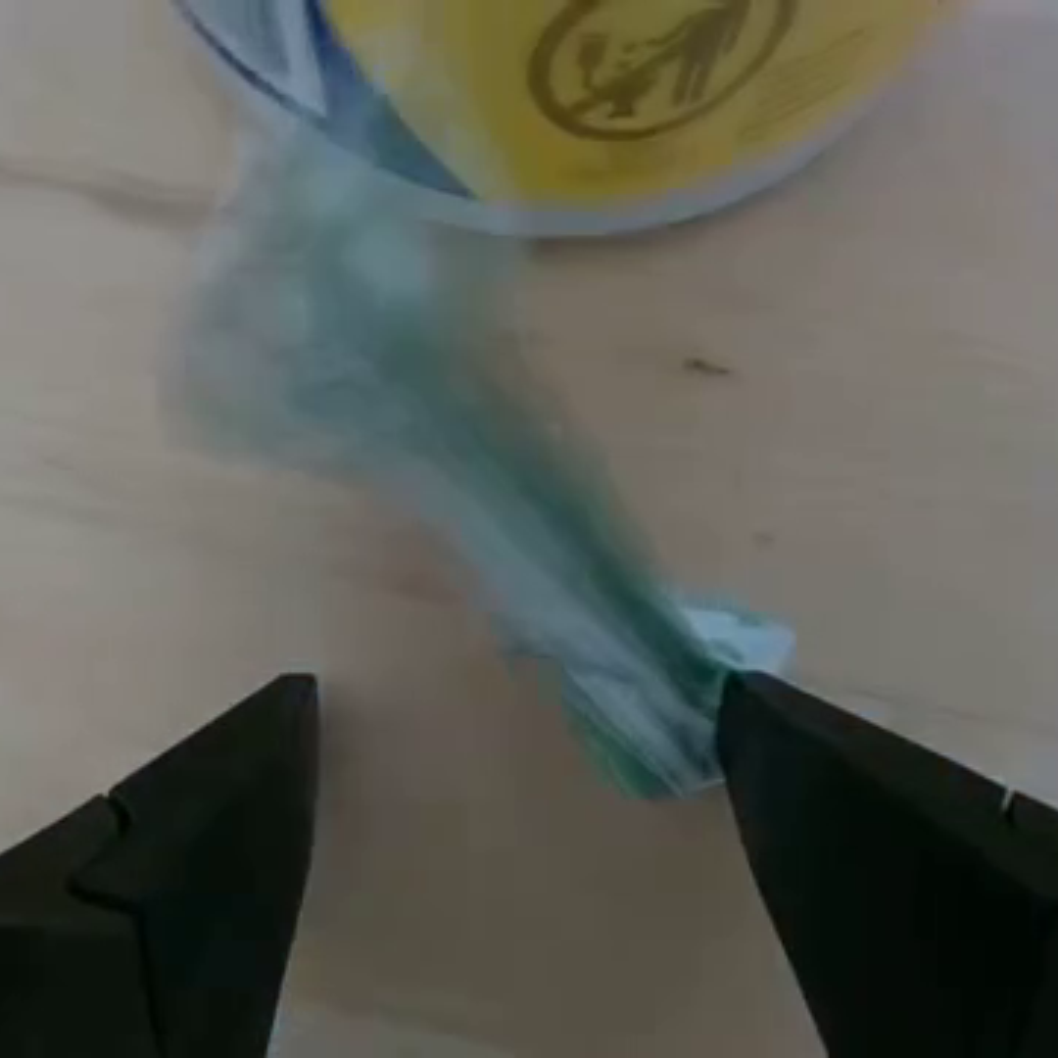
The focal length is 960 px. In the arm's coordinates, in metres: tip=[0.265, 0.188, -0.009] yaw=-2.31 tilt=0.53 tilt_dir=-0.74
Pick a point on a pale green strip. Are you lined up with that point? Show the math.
Pale green strip: pixel (451, 501)
Where the gripper would land: (514, 704)
Gap right in the picture ≈ -0.007 m
Gap up in the picture ≈ 0.024 m
Picture right, in the arm's axes = (cos(yaw), sin(yaw)) = (cos(-2.31), sin(-2.31)) = (-0.674, -0.739)
Picture up, in the arm's axes = (-sin(yaw), cos(yaw)) = (0.739, -0.674)
Move = gap right × picture right + gap up × picture up = -0.007 × (-0.674, -0.739) + 0.024 × (0.739, -0.674) = (0.022, -0.011) m
Target = tip + move = (0.265, 0.188) + (0.022, -0.011) = (0.287, 0.177) m
Distance to move = √(0.022² + (-0.011)²) = 0.025 m
Lined up (within 0.02 m)? 0.025 ≥ 0.02, so no
